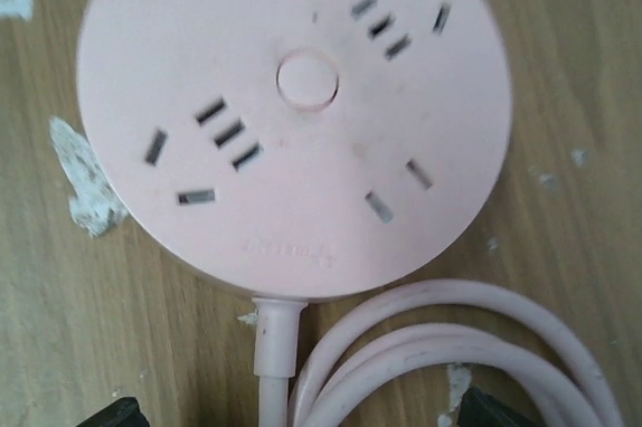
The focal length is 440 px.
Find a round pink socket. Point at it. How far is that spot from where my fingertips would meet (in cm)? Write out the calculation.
Where the fingertips would meet: pixel (306, 420), depth: about 9.6 cm
Round pink socket: pixel (305, 145), depth: about 9.7 cm
Forward = object depth - fingertip depth = 9.7 - 9.6 = 0.1 cm
Right of the fingertips: about 0.0 cm
Down from the fingertips: about -6.0 cm
Distance = sqrt(forward^2 + right^2 + down^2) = sqrt(0.1^2 + 0.0^2 + (-6.0)^2) = 6.0 cm
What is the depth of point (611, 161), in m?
0.14
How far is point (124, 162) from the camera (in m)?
0.09
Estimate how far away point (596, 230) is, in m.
0.14
